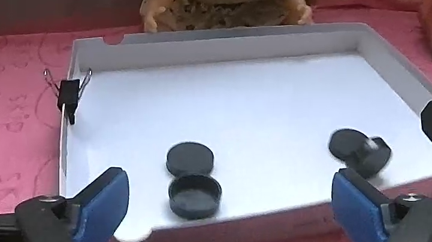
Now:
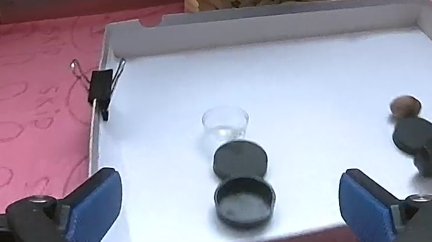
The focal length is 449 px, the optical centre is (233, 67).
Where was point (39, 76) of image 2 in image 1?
[10, 85]
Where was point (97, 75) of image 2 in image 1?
[66, 84]
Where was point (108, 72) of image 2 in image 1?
[76, 82]
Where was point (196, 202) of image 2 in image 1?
[153, 196]
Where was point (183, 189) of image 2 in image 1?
[140, 185]
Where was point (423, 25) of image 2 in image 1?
[362, 51]
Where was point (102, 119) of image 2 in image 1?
[69, 123]
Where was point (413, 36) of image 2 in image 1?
[352, 59]
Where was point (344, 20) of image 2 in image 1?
[288, 44]
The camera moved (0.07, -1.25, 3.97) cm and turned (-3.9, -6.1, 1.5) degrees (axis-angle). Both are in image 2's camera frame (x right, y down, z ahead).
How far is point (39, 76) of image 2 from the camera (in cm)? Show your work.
Same point in image 1: (10, 85)
Lens distortion: too large to triangulate
Estimated depth: about 36.6 cm
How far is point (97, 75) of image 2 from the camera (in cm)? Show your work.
Same point in image 1: (66, 84)
Lens distortion: too large to triangulate
Estimated depth: about 30.1 cm
